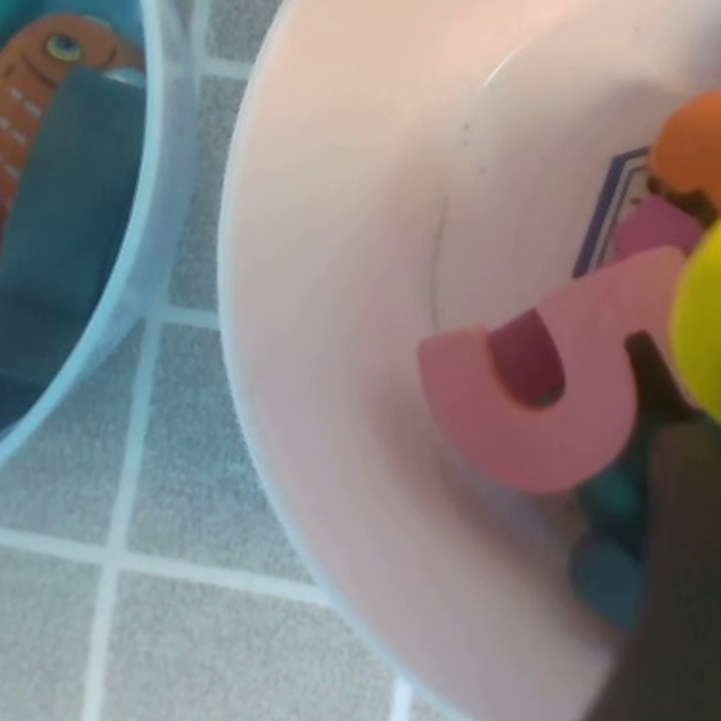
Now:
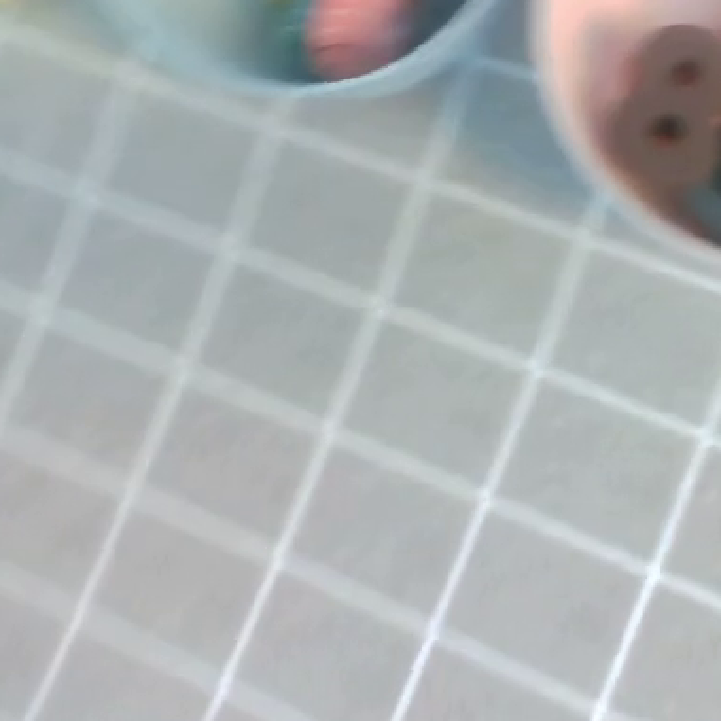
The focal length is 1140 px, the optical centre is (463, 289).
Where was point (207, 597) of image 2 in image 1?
out of view
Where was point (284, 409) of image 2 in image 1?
out of view
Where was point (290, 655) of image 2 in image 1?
out of view
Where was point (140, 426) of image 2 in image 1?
out of view
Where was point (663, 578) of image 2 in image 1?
out of view
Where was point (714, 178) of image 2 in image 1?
[625, 540]
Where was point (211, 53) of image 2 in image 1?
out of view
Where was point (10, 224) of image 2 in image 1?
out of view
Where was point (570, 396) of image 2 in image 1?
out of view
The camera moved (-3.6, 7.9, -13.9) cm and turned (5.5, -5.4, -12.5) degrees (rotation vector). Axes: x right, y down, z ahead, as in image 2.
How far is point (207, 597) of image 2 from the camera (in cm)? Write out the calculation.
Match in image 1: out of view, so can't triangulate
Depth ~ 31.6 cm
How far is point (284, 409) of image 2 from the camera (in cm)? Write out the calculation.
Match in image 1: out of view, so can't triangulate
Depth ~ 31.8 cm
